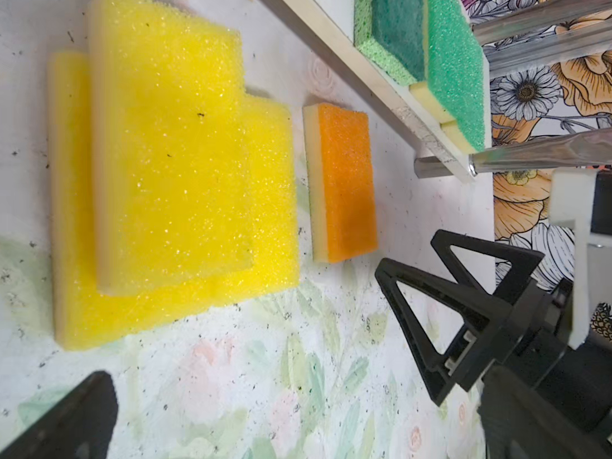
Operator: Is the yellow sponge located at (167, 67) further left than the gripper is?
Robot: Yes
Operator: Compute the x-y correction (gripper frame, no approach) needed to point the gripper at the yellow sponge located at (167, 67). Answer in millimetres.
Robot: 56 mm to the left, 55 mm up
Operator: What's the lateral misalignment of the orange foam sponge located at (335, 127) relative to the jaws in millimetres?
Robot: 31 mm to the right
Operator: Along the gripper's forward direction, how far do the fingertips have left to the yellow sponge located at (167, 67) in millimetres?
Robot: 106 mm
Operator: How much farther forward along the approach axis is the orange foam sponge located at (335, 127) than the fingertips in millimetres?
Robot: 225 mm
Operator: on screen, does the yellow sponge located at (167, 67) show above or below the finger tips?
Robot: Above
